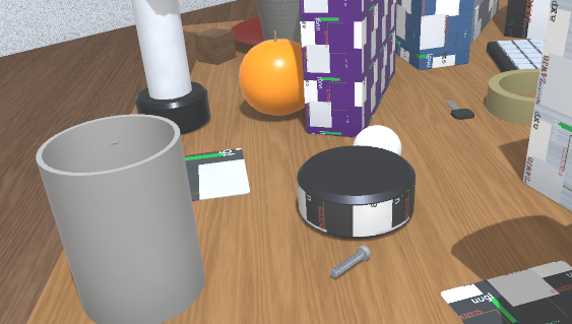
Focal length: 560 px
Prompt: Guess how far the block at (215,46) is from the lens. Give it in inches. Digits only.
Response: 30.1

Prompt: Let me know the depth of the card at (216,174). Give it in inches. Digits only.
Response: 19.3

Prompt: Determine whether the spot at (188,158) is positioned at a distance of less than 9 in from the camera.
Response: no

Prompt: Who's farther from the camera here, the spot at (65,103) or the spot at (529,92)?
Response: spot at (65,103)

Prompt: What's the 3D distance the card at (216,174) to the block at (215,46), in inches? Digits only.
Response: 12.7

Prompt: How far off is the spot at (308,57) from whoever took this picture, in inches? Digits only.
Response: 20.3

Prompt: What depth does the camera see the spot at (207,166) at, in inches? Digits only.
Response: 19.9

Prompt: So how far away from us is the spot at (5,180) in this picture, in inches? Digits only.
Response: 75.4

